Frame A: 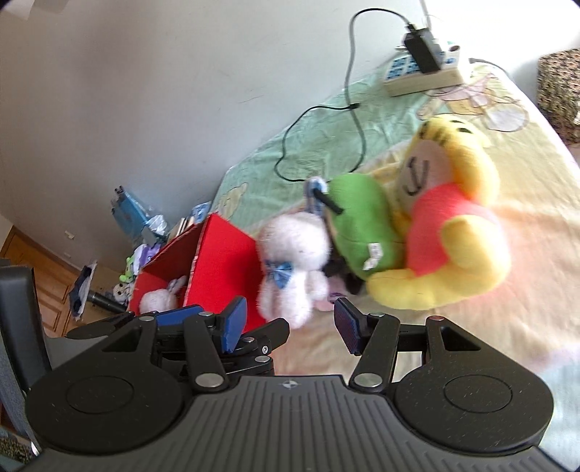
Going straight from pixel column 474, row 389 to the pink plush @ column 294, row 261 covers nine inches.
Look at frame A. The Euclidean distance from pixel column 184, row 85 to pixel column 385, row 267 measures twenty-seven inches.
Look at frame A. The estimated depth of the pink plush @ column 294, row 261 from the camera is ten inches.
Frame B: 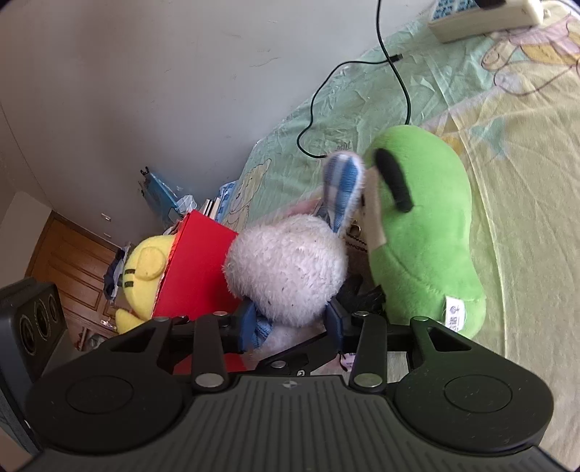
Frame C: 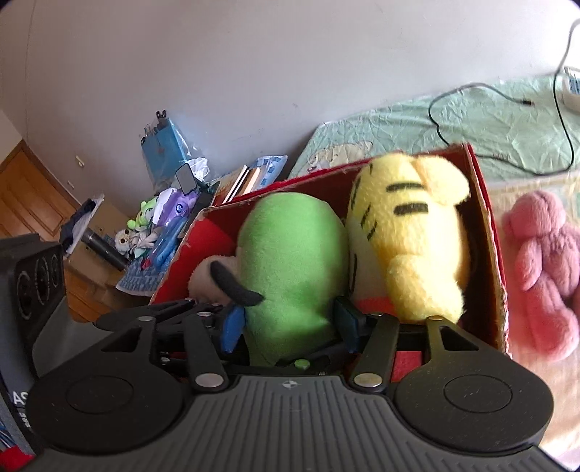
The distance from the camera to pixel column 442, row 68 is sixteen inches.
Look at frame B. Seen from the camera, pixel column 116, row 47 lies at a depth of eighteen inches.
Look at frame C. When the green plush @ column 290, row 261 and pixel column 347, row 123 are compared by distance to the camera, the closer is the green plush @ column 290, row 261.
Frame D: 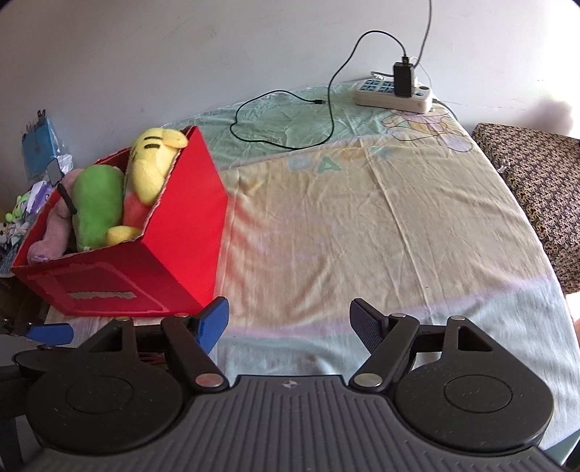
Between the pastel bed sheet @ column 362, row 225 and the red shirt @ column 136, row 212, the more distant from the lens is the pastel bed sheet.
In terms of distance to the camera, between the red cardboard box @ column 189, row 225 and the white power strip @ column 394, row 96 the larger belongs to the white power strip.
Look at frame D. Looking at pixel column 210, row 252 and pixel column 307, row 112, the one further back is pixel column 307, row 112.
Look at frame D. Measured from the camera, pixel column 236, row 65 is twenty-three inches away.
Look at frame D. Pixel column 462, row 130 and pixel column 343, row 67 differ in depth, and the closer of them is pixel column 462, row 130.
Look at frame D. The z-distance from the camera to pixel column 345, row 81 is twenty-five inches.
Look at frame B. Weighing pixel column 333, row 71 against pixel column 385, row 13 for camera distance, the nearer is pixel column 385, row 13.
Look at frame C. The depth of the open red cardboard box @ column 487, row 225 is four inches.
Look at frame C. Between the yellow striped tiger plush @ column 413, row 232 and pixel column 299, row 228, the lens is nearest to the yellow striped tiger plush @ column 413, row 232.
